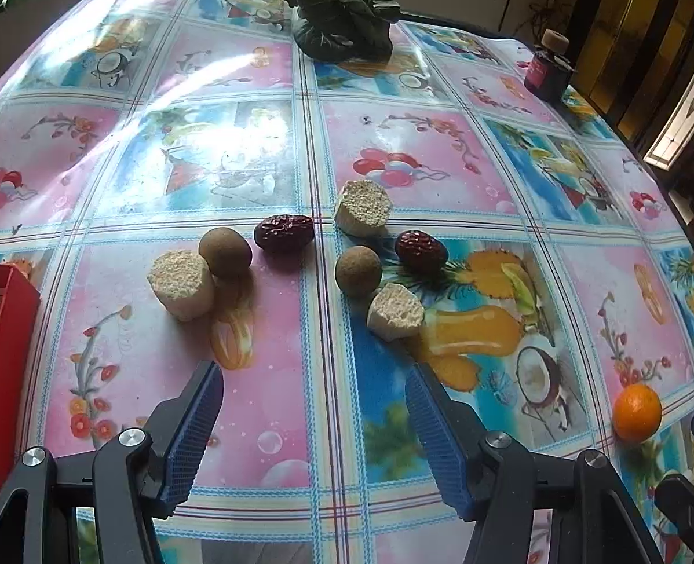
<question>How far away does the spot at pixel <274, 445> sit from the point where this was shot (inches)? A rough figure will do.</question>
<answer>5 in</answer>
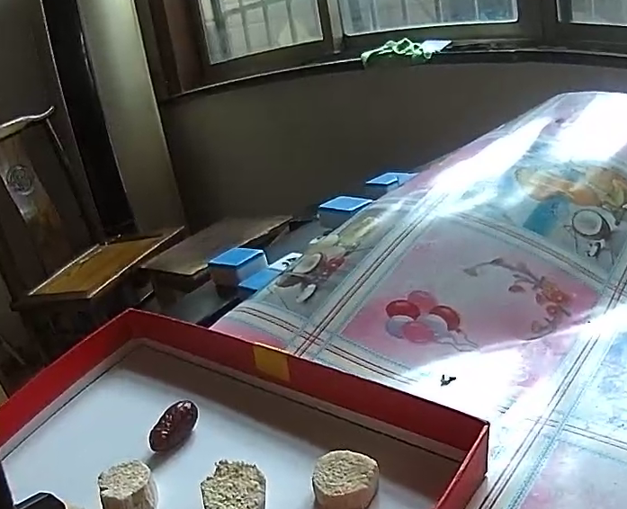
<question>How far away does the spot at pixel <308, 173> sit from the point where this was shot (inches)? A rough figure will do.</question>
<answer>69 in</answer>
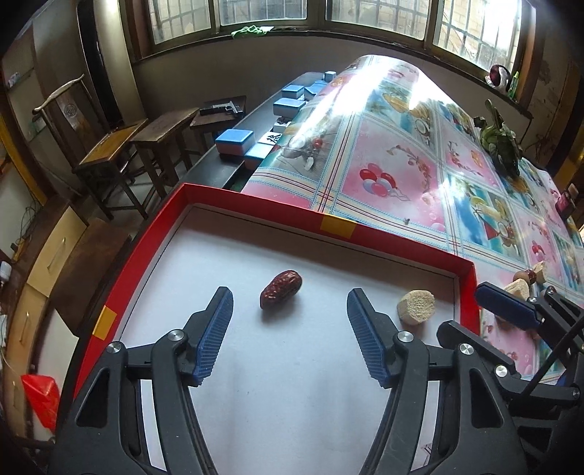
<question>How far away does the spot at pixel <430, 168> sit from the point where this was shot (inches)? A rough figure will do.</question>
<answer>10 in</answer>
